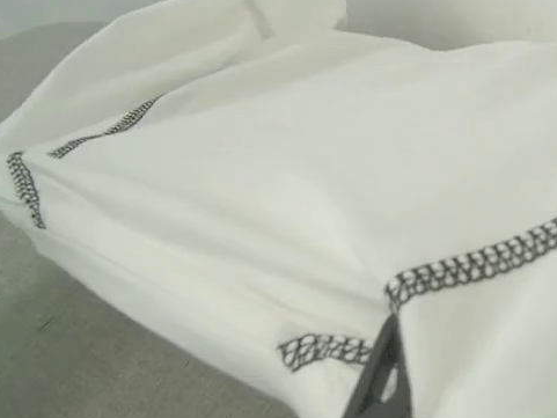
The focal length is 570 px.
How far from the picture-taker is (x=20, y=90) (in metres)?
0.510

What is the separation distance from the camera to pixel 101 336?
0.921 feet

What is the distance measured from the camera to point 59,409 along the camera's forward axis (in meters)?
0.263

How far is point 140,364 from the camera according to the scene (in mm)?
259

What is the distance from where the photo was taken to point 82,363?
27.4 centimetres

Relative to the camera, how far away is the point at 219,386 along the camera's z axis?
234 millimetres

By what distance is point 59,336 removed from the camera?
0.957ft

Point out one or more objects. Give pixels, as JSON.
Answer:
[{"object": "garment", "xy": [452, 152]}]

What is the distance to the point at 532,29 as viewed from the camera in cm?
40.3
